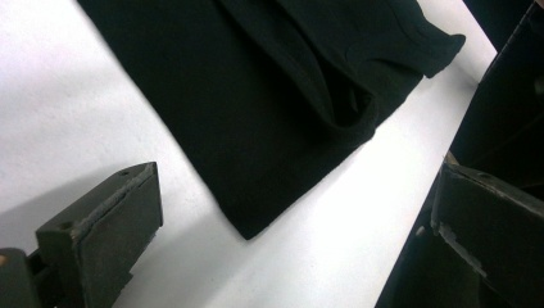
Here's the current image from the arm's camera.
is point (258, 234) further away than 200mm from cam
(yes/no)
No.
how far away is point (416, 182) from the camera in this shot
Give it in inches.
The depth is 8.8in.
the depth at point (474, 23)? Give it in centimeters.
Looks like 48.8cm.
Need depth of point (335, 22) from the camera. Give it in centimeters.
That's 22.7cm.
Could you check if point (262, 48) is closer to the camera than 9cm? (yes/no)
No.
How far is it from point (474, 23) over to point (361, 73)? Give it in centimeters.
Somewhere around 42.3cm.
